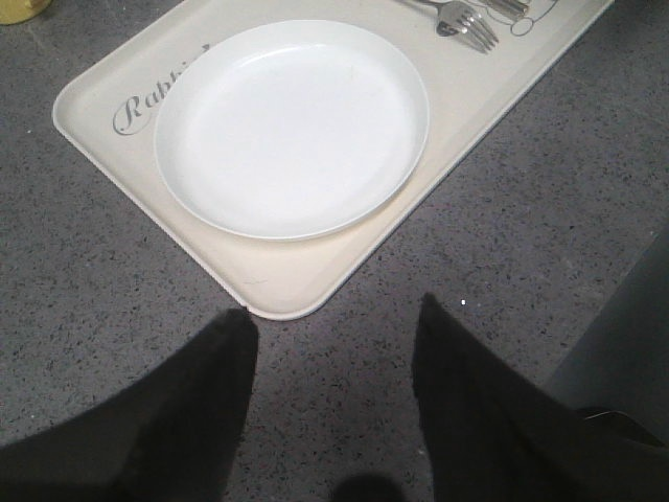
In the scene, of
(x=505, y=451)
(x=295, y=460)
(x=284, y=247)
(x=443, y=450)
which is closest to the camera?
(x=505, y=451)

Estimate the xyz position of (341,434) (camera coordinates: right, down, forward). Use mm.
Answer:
(3, 106, 264)

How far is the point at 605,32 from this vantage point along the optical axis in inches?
14.80

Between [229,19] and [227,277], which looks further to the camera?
[229,19]

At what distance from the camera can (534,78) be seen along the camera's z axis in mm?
356

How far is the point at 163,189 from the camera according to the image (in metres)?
0.346

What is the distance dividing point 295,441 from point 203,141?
0.208m

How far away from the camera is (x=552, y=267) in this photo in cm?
29.6

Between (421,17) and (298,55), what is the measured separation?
102 mm

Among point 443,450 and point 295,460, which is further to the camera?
point 295,460

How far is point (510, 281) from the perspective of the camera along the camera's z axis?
29.4 cm

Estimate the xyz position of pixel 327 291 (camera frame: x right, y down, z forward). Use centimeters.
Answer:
(-0.4, 3.7, 29.6)

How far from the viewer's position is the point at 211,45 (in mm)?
410

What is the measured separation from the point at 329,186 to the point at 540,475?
0.903 ft

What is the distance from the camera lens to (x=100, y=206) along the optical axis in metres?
0.347

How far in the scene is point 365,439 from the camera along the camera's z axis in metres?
0.262

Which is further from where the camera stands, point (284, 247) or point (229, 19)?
point (229, 19)

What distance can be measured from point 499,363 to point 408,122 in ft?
0.900

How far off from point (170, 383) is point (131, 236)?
27.3 cm

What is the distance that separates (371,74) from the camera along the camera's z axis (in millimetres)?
375

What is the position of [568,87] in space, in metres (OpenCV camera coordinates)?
(0.160, -0.097, 0.356)

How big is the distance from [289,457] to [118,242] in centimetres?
17.3

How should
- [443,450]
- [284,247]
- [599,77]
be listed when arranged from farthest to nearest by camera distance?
[599,77]
[284,247]
[443,450]
